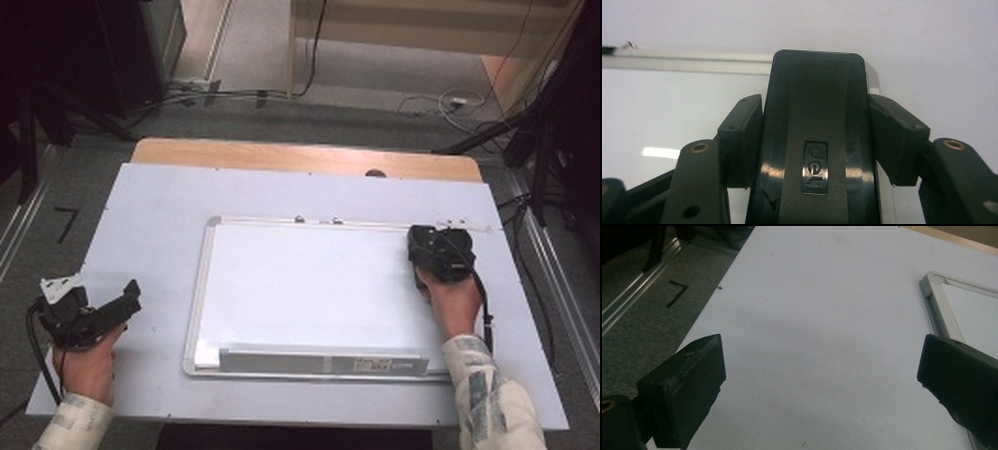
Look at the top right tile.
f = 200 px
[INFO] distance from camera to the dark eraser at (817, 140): 3 in.
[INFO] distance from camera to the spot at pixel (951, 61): 6 in.
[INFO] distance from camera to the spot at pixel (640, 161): 5 in.
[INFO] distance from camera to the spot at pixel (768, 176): 3 in.
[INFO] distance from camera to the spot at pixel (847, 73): 4 in.
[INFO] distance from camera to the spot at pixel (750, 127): 3 in.
